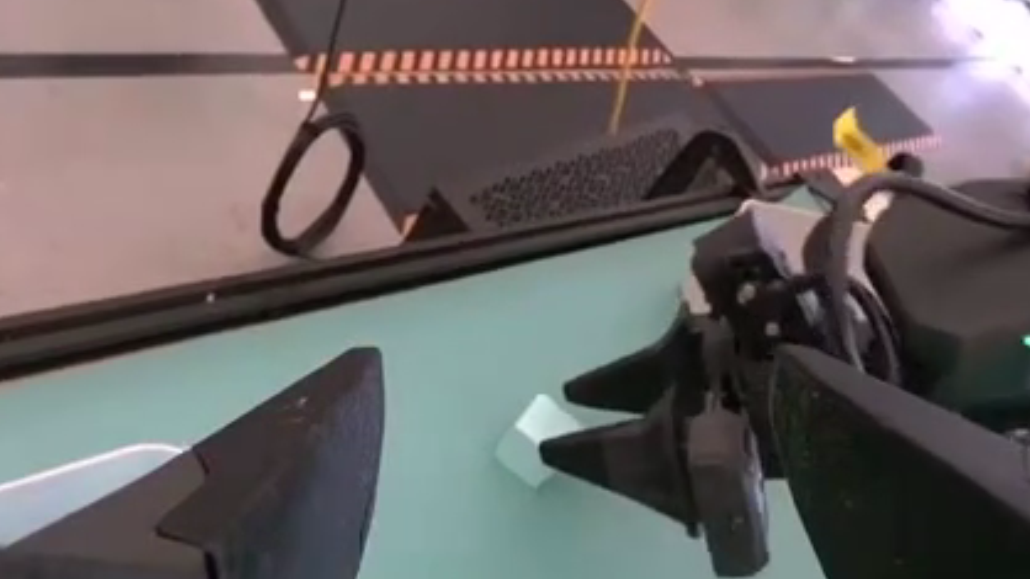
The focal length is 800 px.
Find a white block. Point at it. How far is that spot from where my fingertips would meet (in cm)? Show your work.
Where the fingertips would meet: at (578, 393), depth ~ 11.0 cm
White block: at (543, 415), depth ~ 40.7 cm
Ahead = object depth - fingertip depth = 40.7 - 11.0 = 29.7 cm
Right of the fingertips ~ 1.0 cm
Down from the fingertips ~ 6.3 cm
Total distance = sqrt(ahead**2 + right**2 + down**2) = sqrt(29.7**2 + 1.0**2 + 6.3**2) = 30.4 cm
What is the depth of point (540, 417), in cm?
40.5
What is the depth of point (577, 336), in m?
0.496
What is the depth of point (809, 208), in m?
0.708
